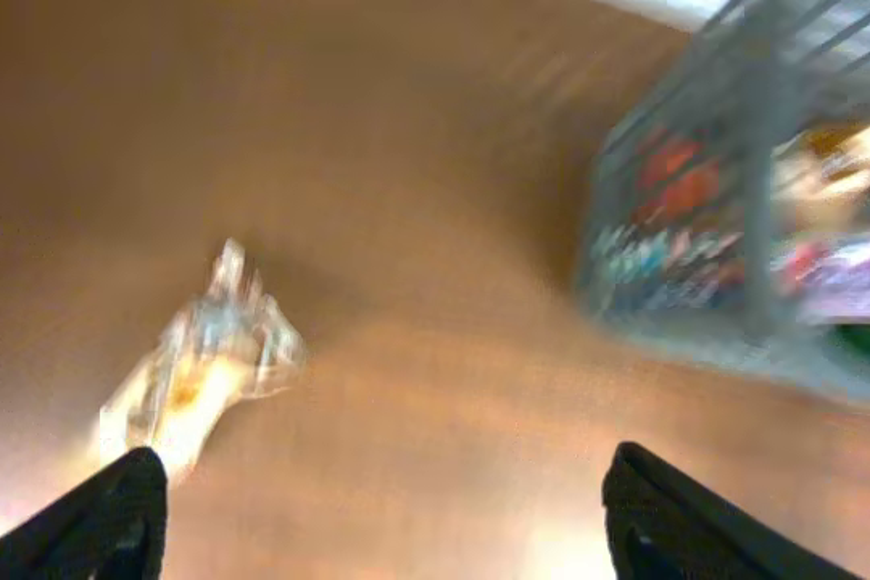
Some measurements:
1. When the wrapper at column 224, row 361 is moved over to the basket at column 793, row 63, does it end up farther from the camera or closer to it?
closer
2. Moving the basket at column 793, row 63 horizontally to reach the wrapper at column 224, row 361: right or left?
left
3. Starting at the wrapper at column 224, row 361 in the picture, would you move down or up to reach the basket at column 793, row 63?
up
